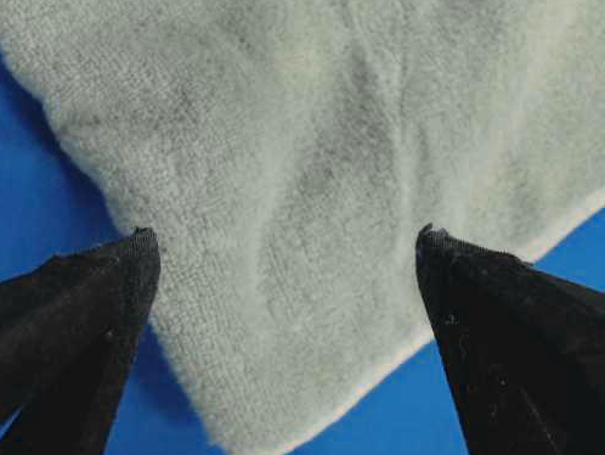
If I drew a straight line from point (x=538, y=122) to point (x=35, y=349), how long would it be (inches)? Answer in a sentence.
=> Going straight from point (x=538, y=122) to point (x=35, y=349) covers 11.3 inches.
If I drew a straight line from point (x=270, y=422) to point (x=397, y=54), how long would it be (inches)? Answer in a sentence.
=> Going straight from point (x=270, y=422) to point (x=397, y=54) covers 6.2 inches.
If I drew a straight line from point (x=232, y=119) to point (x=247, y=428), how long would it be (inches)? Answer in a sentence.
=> Going straight from point (x=232, y=119) to point (x=247, y=428) covers 4.2 inches.
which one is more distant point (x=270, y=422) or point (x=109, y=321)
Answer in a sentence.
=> Between point (x=270, y=422) and point (x=109, y=321), the more distant from the lens is point (x=270, y=422).
